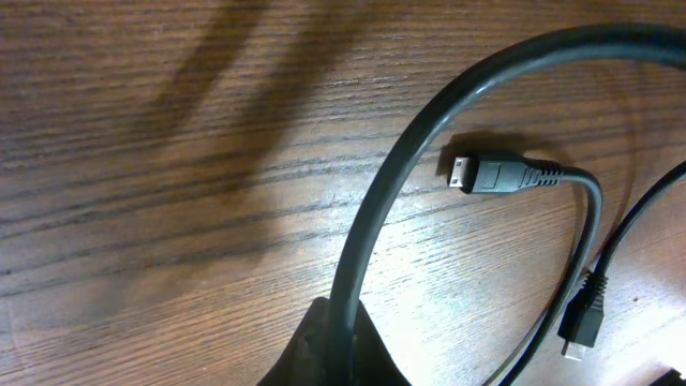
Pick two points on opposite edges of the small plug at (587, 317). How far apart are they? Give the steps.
True size ~ 2.3 cm
Endpoints: (566, 310), (602, 322)
Size in pixels = sqrt((602 - 566)**2 + (322 - 310)**2) = 38 px
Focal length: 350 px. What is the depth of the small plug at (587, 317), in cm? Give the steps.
Depth = focal length * true size / size in pixels = 350 * 2.3 / 38 = 21.2 cm
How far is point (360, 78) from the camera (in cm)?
9.6
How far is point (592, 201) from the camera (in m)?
0.172
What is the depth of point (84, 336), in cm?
9.1
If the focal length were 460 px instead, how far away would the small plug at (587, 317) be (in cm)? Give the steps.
Depth = focal length * true size / size in pixels = 460 * 2.3 / 38 = 27.8 cm
